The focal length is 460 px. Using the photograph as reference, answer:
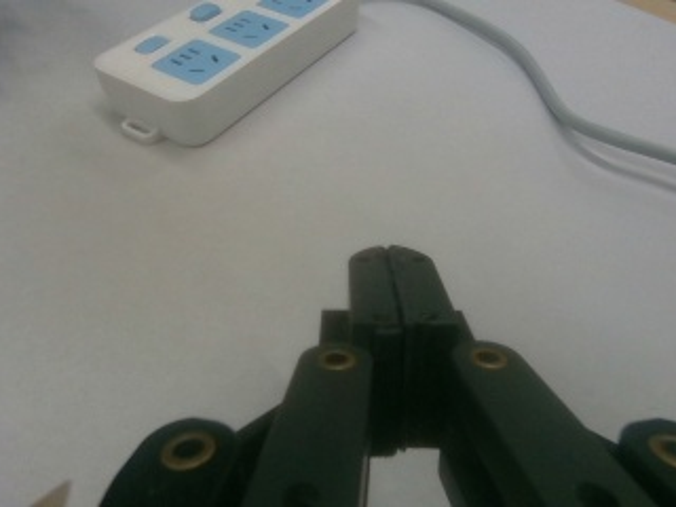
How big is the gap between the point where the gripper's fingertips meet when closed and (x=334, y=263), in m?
0.084

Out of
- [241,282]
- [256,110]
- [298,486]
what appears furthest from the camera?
[256,110]

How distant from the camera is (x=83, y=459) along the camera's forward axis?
147 mm

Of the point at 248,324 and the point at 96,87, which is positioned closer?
the point at 248,324

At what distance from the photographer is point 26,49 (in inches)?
11.49

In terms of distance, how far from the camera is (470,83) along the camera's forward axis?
280 millimetres

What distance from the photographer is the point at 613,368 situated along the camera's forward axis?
16.9 centimetres

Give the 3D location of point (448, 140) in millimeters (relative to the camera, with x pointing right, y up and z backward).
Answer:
(60, 61, -247)

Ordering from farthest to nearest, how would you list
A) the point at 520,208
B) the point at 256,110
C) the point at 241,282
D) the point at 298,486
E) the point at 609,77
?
the point at 609,77, the point at 256,110, the point at 520,208, the point at 241,282, the point at 298,486

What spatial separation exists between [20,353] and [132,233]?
6.3 centimetres

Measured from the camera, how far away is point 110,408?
0.513ft

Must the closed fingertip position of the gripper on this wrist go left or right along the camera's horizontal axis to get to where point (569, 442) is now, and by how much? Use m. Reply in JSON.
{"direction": "right", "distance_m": 0.017}

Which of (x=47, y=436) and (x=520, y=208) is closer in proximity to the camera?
(x=47, y=436)

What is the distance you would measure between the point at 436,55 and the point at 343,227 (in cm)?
16.0

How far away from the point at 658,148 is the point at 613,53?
118 millimetres

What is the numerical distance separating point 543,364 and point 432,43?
0.230 meters

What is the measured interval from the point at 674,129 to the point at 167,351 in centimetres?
28.9

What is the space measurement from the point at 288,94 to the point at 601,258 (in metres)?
0.187

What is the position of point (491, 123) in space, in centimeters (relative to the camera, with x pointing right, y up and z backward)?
(8.6, 7.3, -25.6)

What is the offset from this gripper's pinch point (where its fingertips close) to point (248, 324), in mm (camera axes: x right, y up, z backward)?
(-45, -19, -65)

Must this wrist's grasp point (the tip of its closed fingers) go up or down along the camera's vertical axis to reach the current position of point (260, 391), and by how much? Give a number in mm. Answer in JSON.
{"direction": "down", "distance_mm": 40}

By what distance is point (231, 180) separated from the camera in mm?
225

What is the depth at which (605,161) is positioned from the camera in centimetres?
23.9

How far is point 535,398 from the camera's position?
6.2 cm

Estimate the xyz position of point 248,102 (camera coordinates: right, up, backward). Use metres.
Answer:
(-0.049, 0.083, -0.251)

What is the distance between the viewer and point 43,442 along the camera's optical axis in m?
0.150

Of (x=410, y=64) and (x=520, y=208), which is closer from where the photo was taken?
(x=520, y=208)
